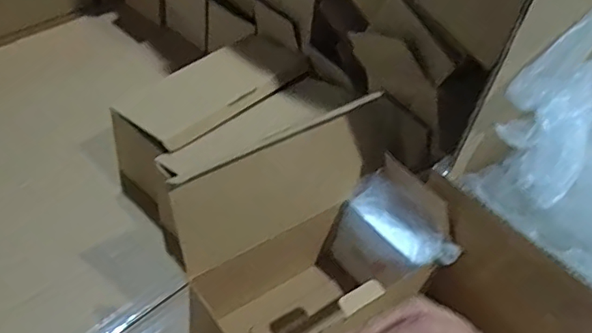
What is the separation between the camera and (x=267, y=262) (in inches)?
19.85

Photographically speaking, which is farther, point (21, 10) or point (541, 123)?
point (21, 10)

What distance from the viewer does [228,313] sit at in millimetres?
515

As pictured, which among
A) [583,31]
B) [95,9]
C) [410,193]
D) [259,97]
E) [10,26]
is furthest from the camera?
[95,9]

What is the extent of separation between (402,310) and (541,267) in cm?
18.2

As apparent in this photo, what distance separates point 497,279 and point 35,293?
1.379 feet

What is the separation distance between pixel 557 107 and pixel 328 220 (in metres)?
0.211

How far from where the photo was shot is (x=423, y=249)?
18.71 inches

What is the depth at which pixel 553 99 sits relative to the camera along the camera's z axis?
436 mm

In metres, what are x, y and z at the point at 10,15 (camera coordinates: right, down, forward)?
(-0.402, -0.213, 0.734)

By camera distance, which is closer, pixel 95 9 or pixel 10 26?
pixel 10 26

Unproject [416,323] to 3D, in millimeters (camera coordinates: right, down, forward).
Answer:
(64, 84, 300)

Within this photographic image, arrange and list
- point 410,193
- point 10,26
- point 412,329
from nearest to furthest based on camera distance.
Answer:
point 412,329, point 410,193, point 10,26

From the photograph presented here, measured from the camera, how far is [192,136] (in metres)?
0.533

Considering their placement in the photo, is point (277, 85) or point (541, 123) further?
point (277, 85)

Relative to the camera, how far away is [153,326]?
49.7 centimetres

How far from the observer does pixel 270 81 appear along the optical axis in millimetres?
596

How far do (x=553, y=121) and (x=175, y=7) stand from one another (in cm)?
55.2

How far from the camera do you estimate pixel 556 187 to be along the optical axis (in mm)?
449

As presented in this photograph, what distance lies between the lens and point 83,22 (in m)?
0.796

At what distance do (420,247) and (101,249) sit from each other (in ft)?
1.019

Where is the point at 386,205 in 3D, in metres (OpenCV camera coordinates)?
(0.082, 0.035, 0.508)

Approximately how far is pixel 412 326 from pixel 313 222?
0.212 m
